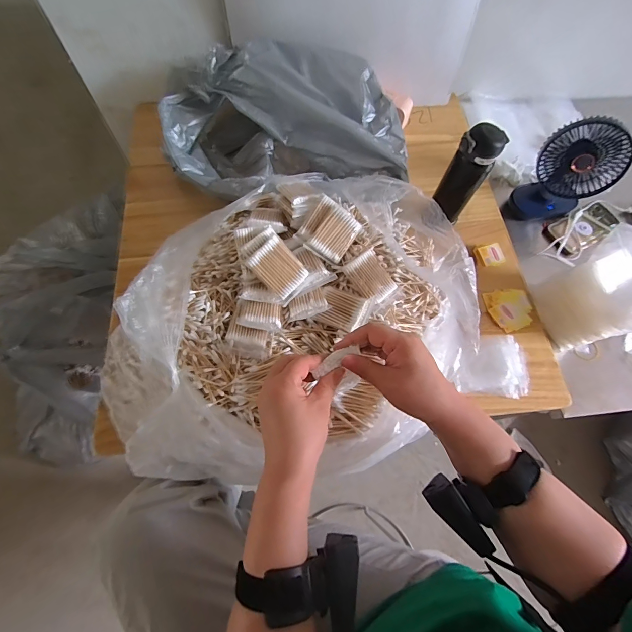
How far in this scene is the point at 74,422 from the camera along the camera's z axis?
85.5 centimetres

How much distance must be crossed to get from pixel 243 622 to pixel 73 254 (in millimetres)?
1039

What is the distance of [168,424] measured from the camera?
40.0 centimetres

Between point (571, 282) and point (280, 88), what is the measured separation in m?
0.606

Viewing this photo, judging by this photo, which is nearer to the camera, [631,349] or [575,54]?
[631,349]

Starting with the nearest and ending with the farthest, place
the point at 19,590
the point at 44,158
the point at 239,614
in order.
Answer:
the point at 239,614, the point at 19,590, the point at 44,158

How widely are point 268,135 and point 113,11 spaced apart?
0.387m

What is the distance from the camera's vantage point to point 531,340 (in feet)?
2.121

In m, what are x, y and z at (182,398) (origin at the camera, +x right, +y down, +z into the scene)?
(-0.154, 0.095, 0.404)

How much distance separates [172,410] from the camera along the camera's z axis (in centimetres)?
40.1

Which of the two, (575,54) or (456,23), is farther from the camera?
(575,54)

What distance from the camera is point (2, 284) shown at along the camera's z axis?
42.44 inches

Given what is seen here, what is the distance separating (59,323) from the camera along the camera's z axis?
2.594 ft

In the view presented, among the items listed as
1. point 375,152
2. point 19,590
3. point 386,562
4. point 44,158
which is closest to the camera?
point 386,562

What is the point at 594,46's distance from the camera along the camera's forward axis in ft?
4.430

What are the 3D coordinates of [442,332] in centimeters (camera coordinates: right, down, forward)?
(18.4, 2.4, 52.3)

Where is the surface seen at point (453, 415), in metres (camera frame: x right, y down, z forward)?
(0.129, 0.094, 0.340)

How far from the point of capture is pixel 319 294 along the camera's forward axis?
51.1 cm

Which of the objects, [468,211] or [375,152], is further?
[468,211]

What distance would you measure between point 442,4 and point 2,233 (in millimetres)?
1550

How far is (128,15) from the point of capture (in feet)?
2.199

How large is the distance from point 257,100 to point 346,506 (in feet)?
3.211

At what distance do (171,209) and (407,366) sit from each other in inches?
23.66
